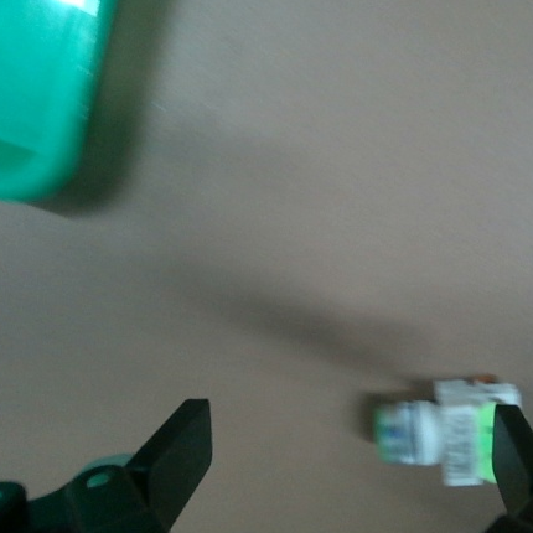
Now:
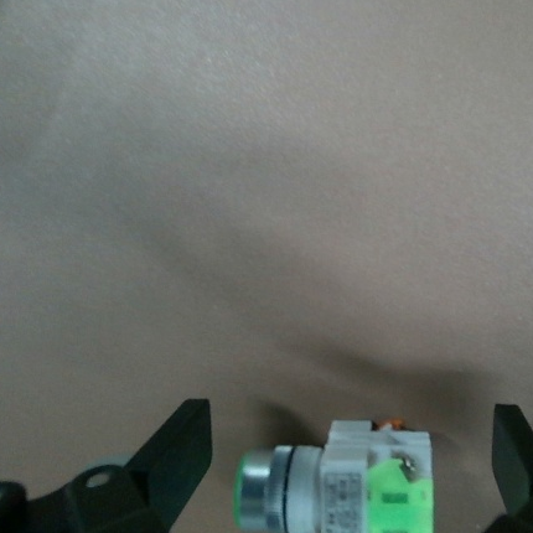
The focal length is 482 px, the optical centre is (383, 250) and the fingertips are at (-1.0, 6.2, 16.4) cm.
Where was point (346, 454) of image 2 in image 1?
[455, 402]
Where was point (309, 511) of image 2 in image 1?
[432, 445]
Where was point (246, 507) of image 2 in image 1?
[385, 446]
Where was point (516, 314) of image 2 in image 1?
out of view
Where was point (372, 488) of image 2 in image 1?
[479, 424]
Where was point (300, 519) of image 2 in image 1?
[426, 451]
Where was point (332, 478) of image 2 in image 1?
[449, 419]
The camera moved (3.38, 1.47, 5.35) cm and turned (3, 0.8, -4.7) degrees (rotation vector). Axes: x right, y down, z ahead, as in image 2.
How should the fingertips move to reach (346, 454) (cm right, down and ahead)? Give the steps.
Same point in image 1: (455, 402)
Lens distortion: small
With the camera's turn undone = (455, 402) rotated by (-3, -0.8, 4.7) degrees = (435, 435)
Disparity in x = 435 - 346 = 89 px
Pixels from centre = 435 - 383 = 52 px
Depth = (focal length * move right - pixels from centre * move ahead) / disparity = (482 * 3.38 - 52 * 5.35) / 89 = (1629.16 - 278.2) / 89 = 1350.96 / 89 = 15.2 cm
Right of the camera = (x - centre x) * depth / focal length = (346 - 383) * 15.2 / 482 = -1.2 cm
Down from the camera = (y - centre y) * depth / focal length = (454 - 250) * 15.2 / 482 = 6.4 cm
Offset = (right, down, depth) - fingertips = (-1.2, 6.4, 15.2) - (-1.0, 6.2, 16.4) = (-0.2, 0.2, -1.2) cm
Between the fingers? yes
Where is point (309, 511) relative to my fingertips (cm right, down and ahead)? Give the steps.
Same point in image 1: (432, 445)
Lens distortion: small
With the camera's turn undone = (432, 445) rotated by (-3, -0.8, 4.7) degrees = (409, 478)
Disparity in x = 409 - 309 = 100 px
Pixels from centre = 409 - 383 = 26 px
Depth = (focal length * move right - pixels from centre * move ahead) / disparity = (482 * 3.38 - 26 * 5.35) / 100 = (1629.16 - 139.1) / 100 = 1490.06 / 100 = 14.9 cm
Right of the camera = (x - centre x) * depth / focal length = (309 - 383) * 14.9 / 482 = -2.3 cm
Down from the camera = (y - centre y) * depth / focal length = (511 - 250) * 14.9 / 482 = 8.1 cm
Offset = (right, down, depth) - fingertips = (-2.3, 8.1, 14.9) - (-1.0, 6.2, 16.4) = (-1.3, 1.9, -1.5) cm
Between the fingers? maybe
